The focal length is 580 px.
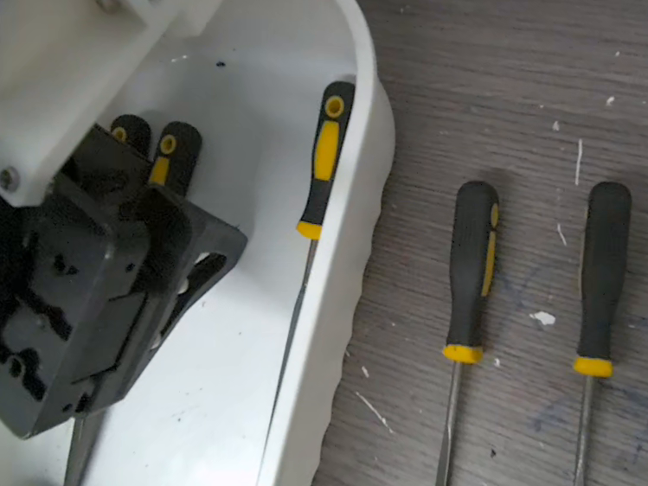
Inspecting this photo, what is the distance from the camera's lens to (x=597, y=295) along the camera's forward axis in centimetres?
18.2

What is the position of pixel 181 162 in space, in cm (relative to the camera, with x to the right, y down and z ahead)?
(-6.0, -3.3, 25.9)

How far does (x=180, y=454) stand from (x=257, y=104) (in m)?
0.142

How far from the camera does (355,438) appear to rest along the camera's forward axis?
22.8 centimetres

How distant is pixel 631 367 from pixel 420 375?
0.075 meters

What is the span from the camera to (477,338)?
0.202m

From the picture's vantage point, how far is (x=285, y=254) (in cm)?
24.5

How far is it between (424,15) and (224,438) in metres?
0.182

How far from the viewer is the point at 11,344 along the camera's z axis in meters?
0.172

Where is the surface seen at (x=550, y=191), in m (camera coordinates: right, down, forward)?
(0.084, -0.018, 0.206)

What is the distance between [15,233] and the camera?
165 millimetres

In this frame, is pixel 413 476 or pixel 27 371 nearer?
pixel 27 371

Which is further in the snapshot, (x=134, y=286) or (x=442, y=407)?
(x=442, y=407)

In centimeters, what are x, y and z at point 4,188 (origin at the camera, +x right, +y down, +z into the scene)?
(-7.7, -1.3, 15.5)

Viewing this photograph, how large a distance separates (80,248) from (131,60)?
0.155 ft

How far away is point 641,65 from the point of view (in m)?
0.196

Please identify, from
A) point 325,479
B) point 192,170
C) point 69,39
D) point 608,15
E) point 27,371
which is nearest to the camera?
point 69,39

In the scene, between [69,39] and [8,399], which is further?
[8,399]

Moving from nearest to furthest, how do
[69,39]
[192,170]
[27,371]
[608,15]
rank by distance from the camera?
[69,39] → [27,371] → [608,15] → [192,170]

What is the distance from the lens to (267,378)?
0.797 feet

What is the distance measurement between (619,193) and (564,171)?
0.025 m

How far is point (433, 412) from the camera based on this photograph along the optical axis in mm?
217
